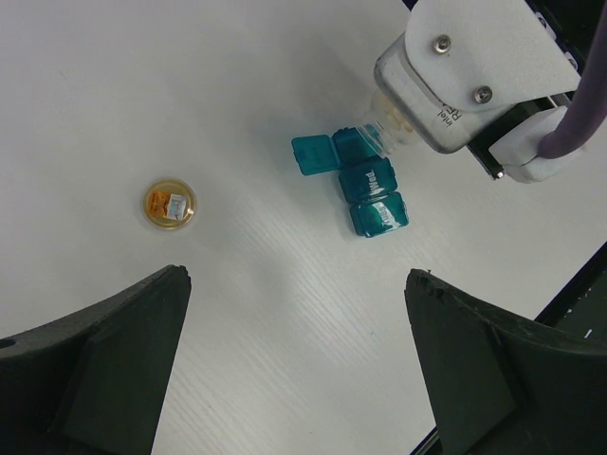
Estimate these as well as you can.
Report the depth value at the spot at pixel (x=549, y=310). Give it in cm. 34.5 centimetres.
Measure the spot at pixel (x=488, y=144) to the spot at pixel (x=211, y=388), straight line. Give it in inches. 9.9 inches.
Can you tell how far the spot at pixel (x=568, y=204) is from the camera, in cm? 35.3 centimetres.
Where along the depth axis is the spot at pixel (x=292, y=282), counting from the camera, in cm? 29.6 centimetres.
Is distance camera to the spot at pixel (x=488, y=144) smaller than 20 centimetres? Yes.
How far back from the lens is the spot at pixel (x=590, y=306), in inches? 13.8 inches.
